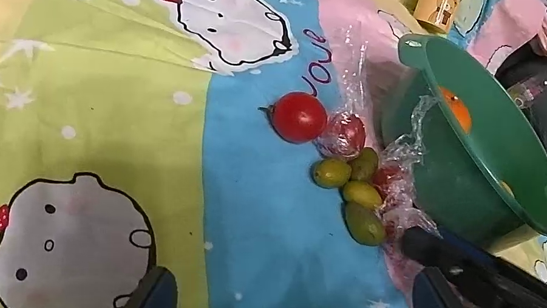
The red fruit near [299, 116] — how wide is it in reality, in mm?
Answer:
About 33 millimeters.
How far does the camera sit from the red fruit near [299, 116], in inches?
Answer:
About 8.9 inches from the camera.
